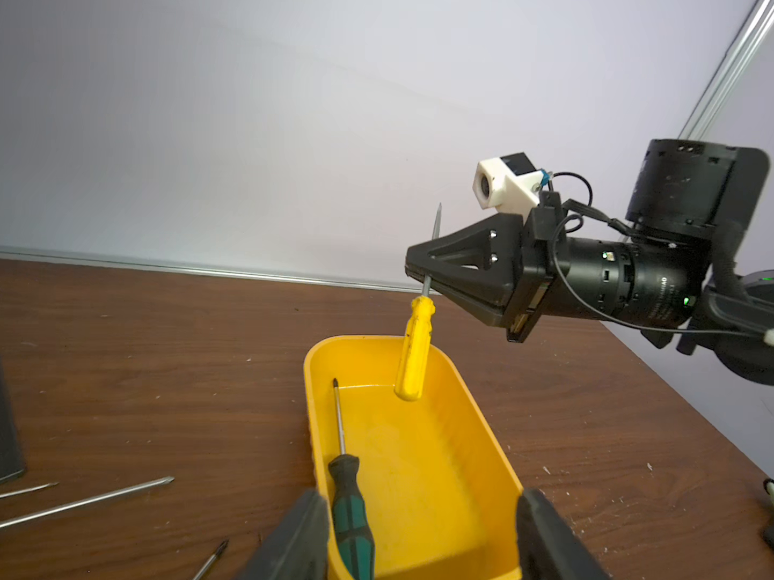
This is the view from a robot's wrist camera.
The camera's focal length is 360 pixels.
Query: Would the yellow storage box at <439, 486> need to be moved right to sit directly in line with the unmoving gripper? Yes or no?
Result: no
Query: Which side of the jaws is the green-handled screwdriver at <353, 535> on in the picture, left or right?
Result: left
